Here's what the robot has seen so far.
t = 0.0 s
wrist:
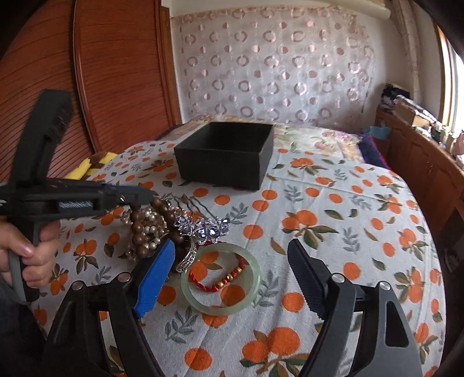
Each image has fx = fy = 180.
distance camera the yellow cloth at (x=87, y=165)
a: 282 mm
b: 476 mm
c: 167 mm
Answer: b
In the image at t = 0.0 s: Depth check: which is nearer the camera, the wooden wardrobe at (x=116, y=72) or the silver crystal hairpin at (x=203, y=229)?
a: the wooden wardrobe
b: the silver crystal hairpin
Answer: b
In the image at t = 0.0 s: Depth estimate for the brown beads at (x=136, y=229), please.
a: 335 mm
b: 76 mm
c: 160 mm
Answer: c
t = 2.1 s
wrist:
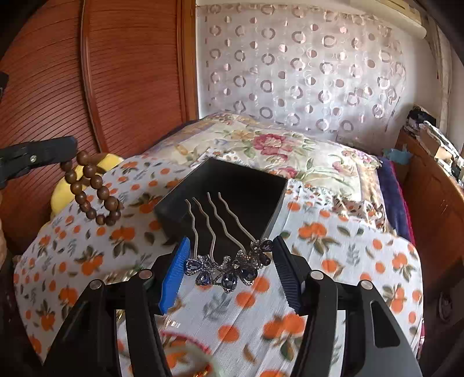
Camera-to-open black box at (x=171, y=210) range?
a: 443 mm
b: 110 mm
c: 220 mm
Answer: c
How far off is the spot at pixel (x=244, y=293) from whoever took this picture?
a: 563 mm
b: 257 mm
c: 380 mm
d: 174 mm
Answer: d
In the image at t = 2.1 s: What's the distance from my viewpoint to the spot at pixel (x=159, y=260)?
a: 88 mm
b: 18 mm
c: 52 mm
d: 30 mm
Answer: a
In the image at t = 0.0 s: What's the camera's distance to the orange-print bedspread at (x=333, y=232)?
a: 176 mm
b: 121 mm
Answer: a
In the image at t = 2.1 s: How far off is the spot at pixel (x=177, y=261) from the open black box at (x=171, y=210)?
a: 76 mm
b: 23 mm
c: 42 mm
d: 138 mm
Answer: d
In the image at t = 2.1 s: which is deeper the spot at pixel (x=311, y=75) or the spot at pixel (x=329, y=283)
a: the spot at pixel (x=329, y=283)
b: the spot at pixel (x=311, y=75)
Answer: b
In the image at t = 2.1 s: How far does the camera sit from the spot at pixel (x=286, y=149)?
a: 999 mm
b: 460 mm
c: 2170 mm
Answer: a
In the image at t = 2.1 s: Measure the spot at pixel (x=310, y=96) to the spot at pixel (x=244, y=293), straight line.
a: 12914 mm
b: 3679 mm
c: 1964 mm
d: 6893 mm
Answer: c
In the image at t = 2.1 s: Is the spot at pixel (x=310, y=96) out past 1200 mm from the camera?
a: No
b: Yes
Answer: b
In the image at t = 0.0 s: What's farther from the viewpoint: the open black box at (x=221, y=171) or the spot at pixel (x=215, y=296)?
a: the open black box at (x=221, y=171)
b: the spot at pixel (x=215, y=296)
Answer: a
